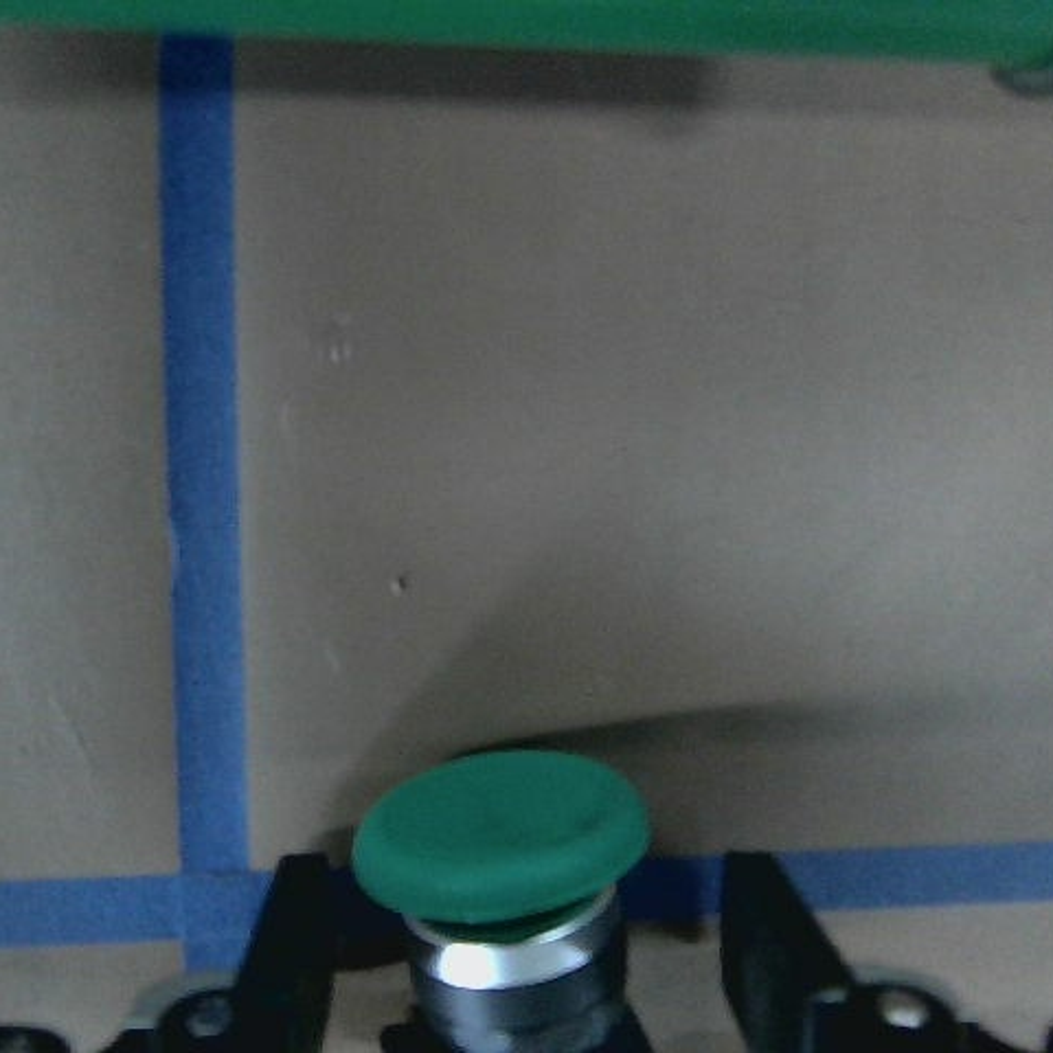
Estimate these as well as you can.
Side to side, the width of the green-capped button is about 3.8 centimeters.
